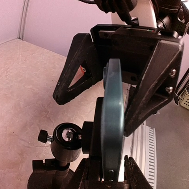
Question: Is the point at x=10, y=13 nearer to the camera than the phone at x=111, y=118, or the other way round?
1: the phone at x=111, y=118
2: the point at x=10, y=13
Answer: 1: the phone at x=111, y=118

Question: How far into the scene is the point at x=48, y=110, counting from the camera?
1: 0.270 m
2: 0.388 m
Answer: 2: 0.388 m

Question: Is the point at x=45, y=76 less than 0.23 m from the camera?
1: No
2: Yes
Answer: 1: No

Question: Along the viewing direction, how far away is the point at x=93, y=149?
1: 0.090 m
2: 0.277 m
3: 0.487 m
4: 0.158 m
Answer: 1: 0.090 m

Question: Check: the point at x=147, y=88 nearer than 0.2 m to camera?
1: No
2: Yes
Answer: 2: Yes

